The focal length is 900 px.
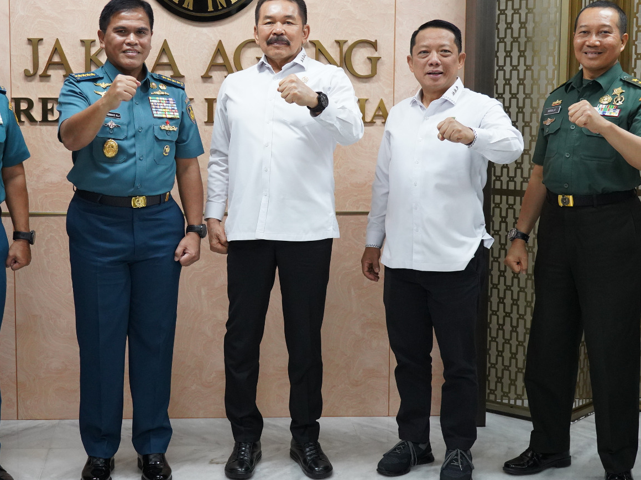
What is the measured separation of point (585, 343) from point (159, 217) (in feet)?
5.37

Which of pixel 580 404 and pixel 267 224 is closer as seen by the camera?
pixel 267 224

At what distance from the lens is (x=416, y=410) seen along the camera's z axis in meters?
3.61

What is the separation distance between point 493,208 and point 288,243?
4.14 ft

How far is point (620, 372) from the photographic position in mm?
3433

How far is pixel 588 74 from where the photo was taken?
3.36 m

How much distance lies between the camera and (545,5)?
4057mm

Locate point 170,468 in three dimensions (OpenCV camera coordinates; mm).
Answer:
(-582, 883, 3508)

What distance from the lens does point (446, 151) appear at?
338cm

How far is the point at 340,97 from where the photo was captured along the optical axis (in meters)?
3.39

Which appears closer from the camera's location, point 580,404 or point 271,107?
point 271,107

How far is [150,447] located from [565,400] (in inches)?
63.2

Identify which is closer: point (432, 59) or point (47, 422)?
point (432, 59)

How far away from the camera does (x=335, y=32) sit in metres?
3.99

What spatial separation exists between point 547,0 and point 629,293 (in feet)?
4.67

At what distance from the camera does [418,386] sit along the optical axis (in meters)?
3.59

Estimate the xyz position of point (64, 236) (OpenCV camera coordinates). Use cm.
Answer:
(-114, -1, 394)

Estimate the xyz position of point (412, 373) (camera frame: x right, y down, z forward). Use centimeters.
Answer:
(35, 51, 357)

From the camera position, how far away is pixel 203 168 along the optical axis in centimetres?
404

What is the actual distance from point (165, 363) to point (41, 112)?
1.27 m

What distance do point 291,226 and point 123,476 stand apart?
3.80 feet
